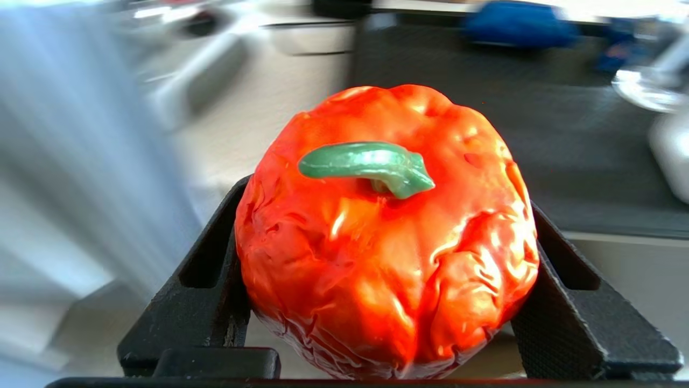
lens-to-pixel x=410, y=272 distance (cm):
6.3
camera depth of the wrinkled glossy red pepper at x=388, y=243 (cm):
6.5
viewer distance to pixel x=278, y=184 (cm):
7.5
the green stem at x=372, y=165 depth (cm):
6.5
